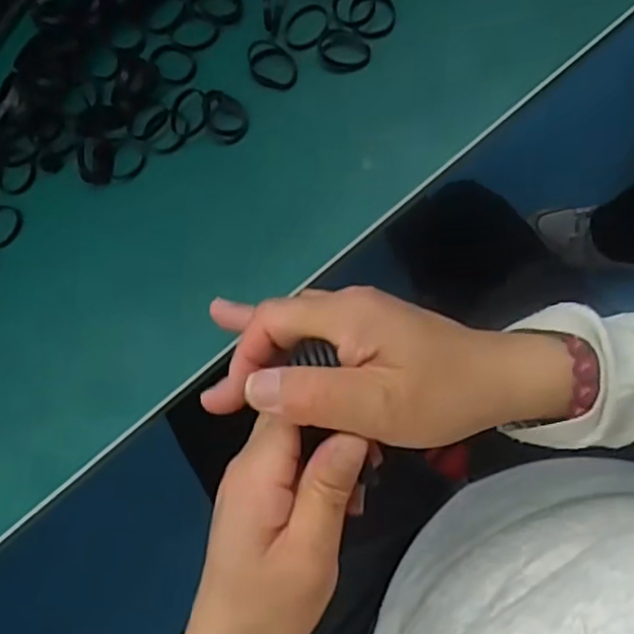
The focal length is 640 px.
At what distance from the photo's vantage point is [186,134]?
0.37m

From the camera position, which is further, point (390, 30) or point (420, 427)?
point (390, 30)

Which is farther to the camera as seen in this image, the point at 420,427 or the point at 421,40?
the point at 421,40

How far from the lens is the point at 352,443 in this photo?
252mm

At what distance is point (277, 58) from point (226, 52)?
31 mm

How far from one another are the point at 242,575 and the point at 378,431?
0.08 meters

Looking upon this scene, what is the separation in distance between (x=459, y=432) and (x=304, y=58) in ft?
0.77

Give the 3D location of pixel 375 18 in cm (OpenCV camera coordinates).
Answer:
(3.4, -17.0, 36.5)

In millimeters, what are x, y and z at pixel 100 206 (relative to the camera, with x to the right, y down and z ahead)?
(-129, -66, 380)

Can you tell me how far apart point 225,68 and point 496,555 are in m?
0.30

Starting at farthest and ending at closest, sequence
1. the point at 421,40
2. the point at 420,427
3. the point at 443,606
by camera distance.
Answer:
1. the point at 421,40
2. the point at 443,606
3. the point at 420,427

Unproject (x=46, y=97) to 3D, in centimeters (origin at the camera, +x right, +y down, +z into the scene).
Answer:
(-16.2, -13.1, 38.1)

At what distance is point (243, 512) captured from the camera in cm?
25.2

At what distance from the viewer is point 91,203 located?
380 millimetres

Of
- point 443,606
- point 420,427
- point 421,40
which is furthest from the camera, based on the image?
point 421,40

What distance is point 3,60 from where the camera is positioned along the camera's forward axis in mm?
392

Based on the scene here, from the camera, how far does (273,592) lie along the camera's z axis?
0.24 m

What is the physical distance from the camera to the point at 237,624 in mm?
243

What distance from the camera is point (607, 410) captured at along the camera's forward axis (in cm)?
24.9

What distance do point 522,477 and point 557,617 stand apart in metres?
0.21

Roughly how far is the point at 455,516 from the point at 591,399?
7.28 inches

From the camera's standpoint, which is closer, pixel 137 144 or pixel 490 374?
pixel 490 374

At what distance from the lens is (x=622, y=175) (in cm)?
91.3
